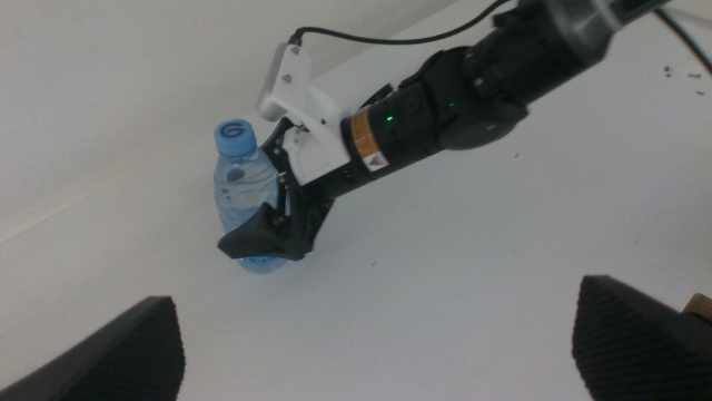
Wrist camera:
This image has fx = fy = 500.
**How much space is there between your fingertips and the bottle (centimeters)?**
31.9

